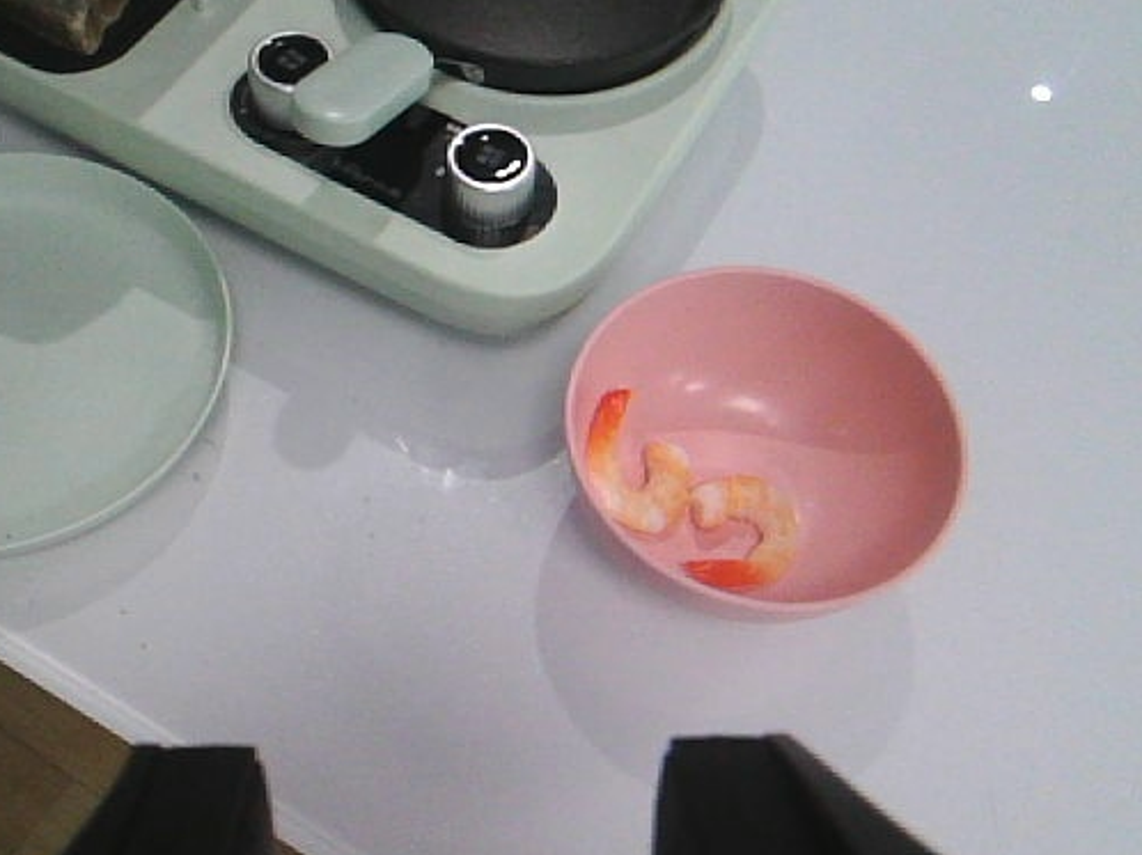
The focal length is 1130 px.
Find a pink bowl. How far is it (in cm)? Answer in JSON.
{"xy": [771, 372], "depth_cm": 42.7}
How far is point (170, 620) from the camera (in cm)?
40.6
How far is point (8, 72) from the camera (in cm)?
44.7
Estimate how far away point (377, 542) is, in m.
0.422
